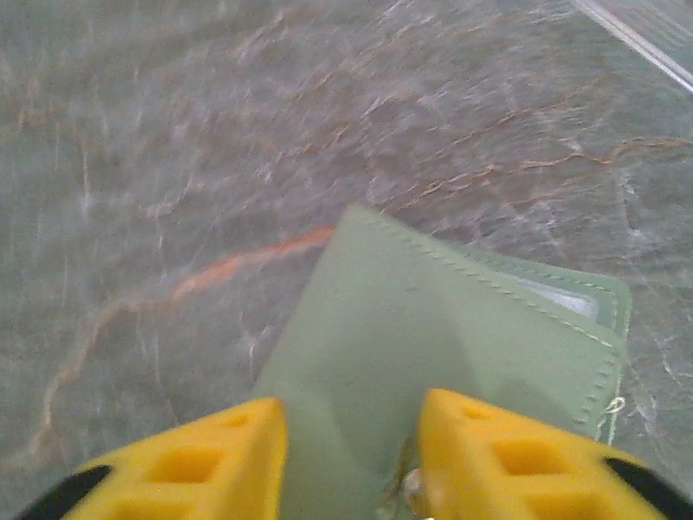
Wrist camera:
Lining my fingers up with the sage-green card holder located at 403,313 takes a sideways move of 0.5 in right.
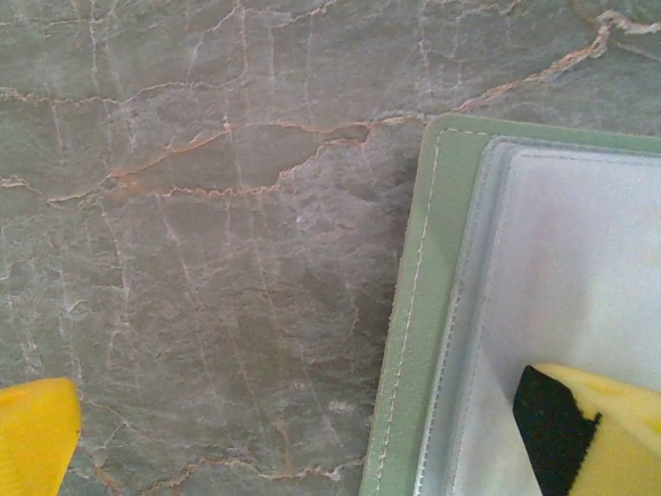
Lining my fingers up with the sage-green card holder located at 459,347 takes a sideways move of 1.5 in right.
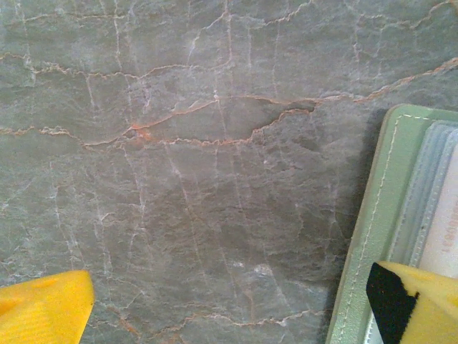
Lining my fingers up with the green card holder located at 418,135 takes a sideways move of 2.4 in right.
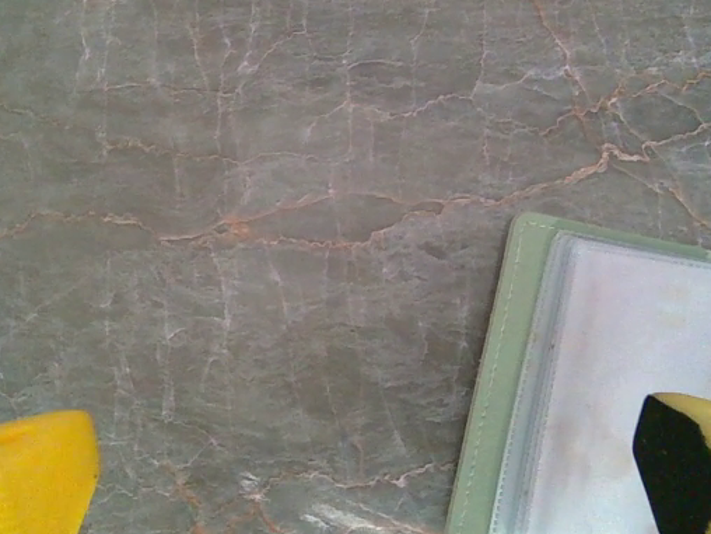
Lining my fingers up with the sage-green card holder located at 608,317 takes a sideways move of 2.8 in right.
